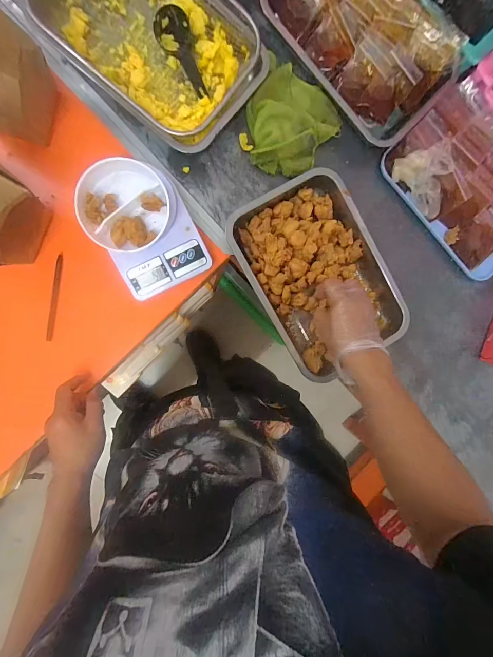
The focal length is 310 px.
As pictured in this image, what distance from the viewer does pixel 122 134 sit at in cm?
49.4

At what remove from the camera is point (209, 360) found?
135.6 cm

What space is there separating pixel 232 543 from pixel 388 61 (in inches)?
27.77

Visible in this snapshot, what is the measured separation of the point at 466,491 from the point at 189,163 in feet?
1.930

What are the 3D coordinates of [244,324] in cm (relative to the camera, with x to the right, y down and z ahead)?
(-1.0, -1.6, 130.6)

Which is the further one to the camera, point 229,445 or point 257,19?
point 257,19

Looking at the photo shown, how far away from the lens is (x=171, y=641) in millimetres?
160

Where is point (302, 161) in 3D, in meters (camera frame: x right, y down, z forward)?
(0.092, -0.276, 0.515)

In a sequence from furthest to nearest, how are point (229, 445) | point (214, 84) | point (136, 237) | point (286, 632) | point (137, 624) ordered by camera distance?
point (214, 84), point (136, 237), point (229, 445), point (137, 624), point (286, 632)

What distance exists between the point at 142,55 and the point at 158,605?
0.671 metres

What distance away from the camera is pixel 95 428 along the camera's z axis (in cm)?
45.7

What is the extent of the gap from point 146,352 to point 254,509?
30.27 inches

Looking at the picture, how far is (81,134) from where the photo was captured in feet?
1.590

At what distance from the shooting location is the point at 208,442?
0.328 m

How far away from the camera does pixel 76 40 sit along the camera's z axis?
466mm

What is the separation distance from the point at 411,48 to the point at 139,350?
86.9cm

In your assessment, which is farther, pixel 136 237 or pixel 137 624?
pixel 136 237

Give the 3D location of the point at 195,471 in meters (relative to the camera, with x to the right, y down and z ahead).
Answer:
(-0.045, 0.128, 0.278)

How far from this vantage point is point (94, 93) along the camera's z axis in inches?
19.04

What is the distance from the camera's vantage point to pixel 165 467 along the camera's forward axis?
0.296 m

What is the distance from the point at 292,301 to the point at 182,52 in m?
0.425

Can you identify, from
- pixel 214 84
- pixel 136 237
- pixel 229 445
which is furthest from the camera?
pixel 214 84

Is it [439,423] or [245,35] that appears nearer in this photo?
[245,35]
